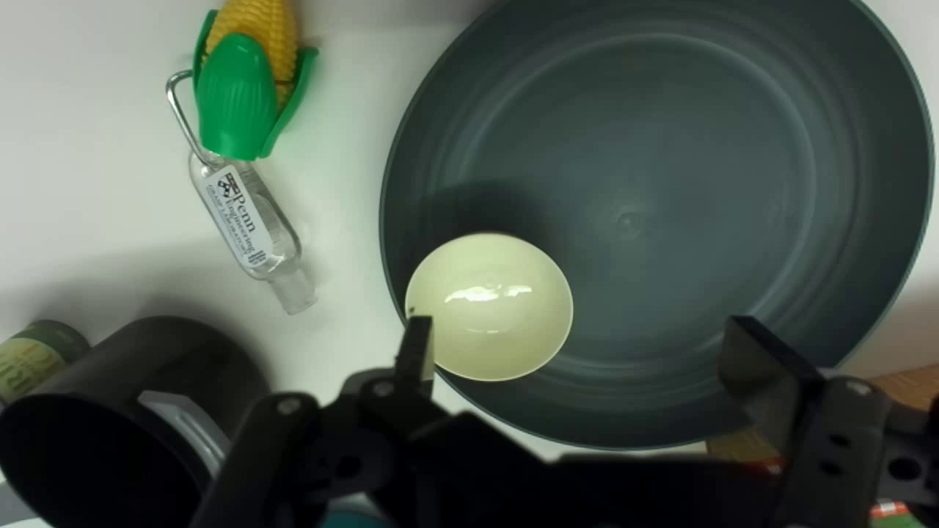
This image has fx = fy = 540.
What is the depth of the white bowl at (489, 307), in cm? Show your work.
True span ~ 8.0 cm
Opposite edges: (450, 240), (532, 372)
Span in the image = sqrt((532 - 450)**2 + (372 - 240)**2) = 155 px
Depth = focal length * true span / span in the image = 540 * 8.0 / 155 = 27.9 cm
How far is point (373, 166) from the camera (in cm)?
28.3
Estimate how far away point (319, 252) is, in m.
0.30
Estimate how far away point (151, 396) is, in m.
0.25
